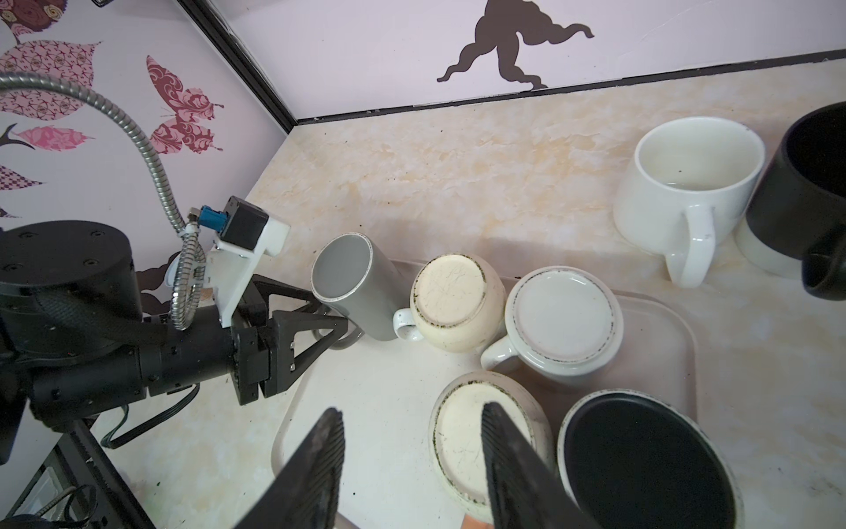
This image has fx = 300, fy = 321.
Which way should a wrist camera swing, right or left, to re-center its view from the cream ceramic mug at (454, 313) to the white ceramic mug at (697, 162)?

Right.

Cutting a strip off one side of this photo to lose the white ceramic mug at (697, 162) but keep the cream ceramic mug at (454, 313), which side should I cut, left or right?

Right.

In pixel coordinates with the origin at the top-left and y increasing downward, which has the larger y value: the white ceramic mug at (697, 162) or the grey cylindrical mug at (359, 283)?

The grey cylindrical mug.

